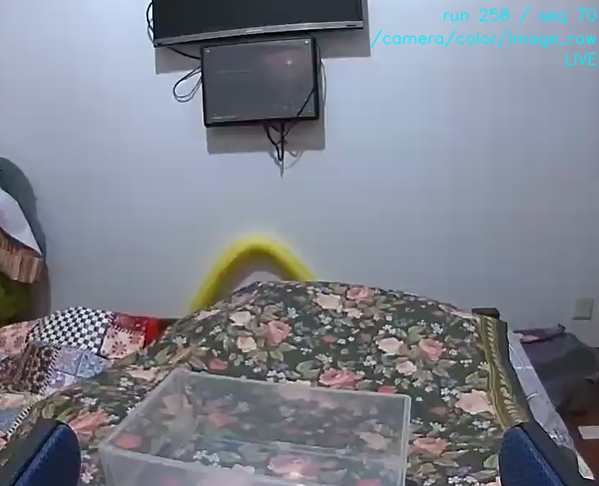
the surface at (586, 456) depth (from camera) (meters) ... 1.23
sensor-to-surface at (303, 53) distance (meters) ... 1.56
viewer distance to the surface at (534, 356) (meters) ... 1.51
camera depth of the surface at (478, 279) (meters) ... 1.75
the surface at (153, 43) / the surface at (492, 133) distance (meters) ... 1.21
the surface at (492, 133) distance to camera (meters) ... 1.63
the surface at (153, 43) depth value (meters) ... 1.61
